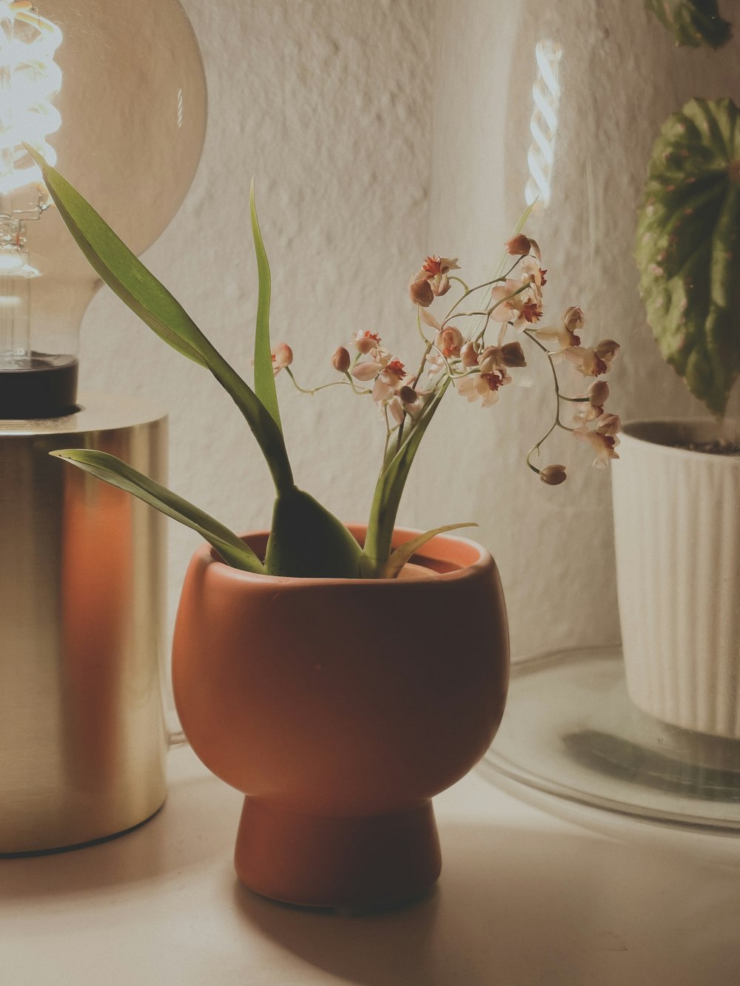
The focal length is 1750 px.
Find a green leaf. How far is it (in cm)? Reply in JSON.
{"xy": [160, 313], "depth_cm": 52.5}
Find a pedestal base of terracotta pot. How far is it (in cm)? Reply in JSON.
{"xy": [337, 857], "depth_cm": 53.6}
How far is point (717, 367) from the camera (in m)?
0.586
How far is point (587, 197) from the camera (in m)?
0.609
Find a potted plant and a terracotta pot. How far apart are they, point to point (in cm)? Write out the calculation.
Potted plant: at (339, 600), depth ≈ 51.0 cm
Terracotta pot: at (342, 713), depth ≈ 51.0 cm
Difference across the image ≈ 3.3 cm
Depth difference = 51.0 − 51.0 = 0.0 cm
Straight-line distance = √(difference across the image² + depth difference²) = √(3.3² + 0.0²) = 3.3 cm
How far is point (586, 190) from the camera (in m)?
0.608
